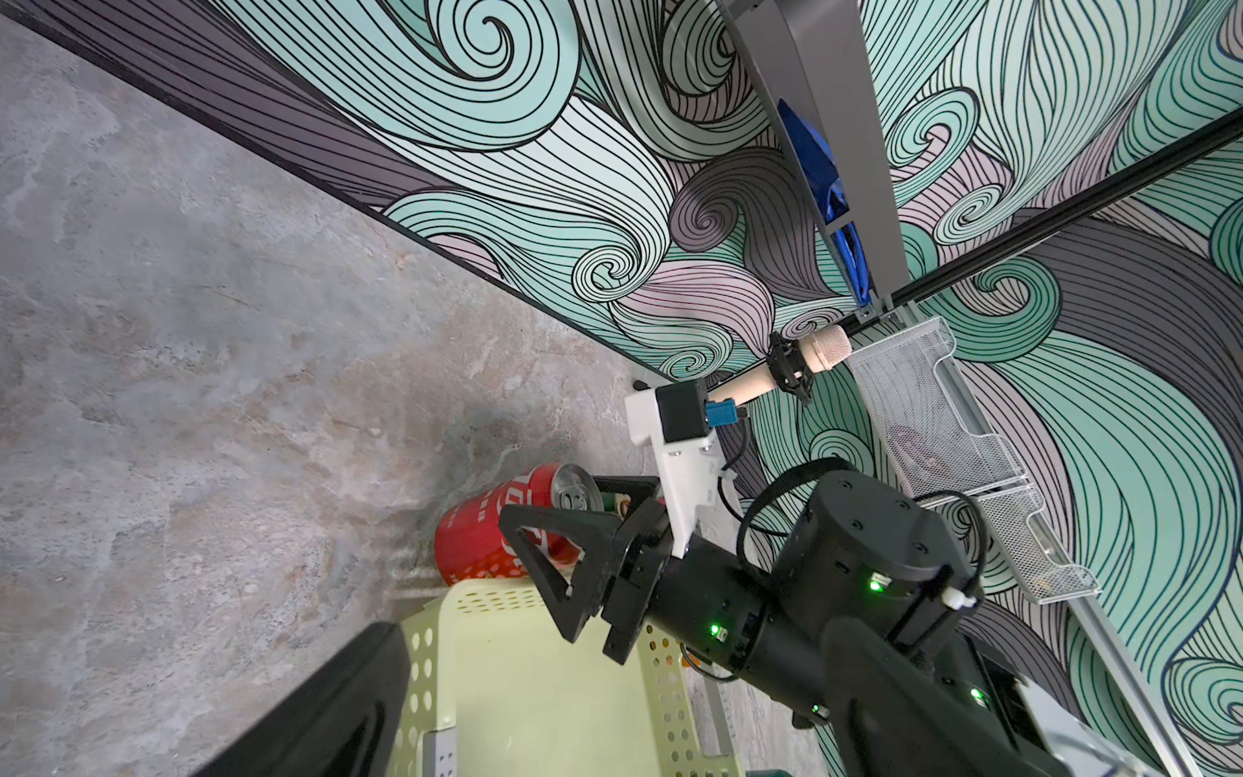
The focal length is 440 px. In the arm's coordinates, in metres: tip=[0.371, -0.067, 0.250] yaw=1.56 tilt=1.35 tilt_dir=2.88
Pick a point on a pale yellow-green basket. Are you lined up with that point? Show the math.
Pale yellow-green basket: at (533, 708)
Where the gripper would land if lowered straight down: (242, 757)
Gap right in the picture ≈ 0.180 m
Gap up in the picture ≈ 0.044 m
Picture right, in the arm's axes = (cos(yaw), sin(yaw)) = (cos(1.56), sin(1.56)) = (0.011, 1.000)
Picture up, in the arm's axes = (-sin(yaw), cos(yaw)) = (-1.000, 0.011)
Move = gap right × picture right + gap up × picture up = 0.180 × (0.011, 1.000) + 0.044 × (-1.000, 0.011) = (-0.042, 0.180) m
Goal = tip + move = (0.371, -0.067) + (-0.042, 0.180) = (0.329, 0.113) m
Length of the move = √((-0.042)² + 0.180²) = 0.185 m
Lined up (within 0.02 m)? 0.185 ≥ 0.02, so no
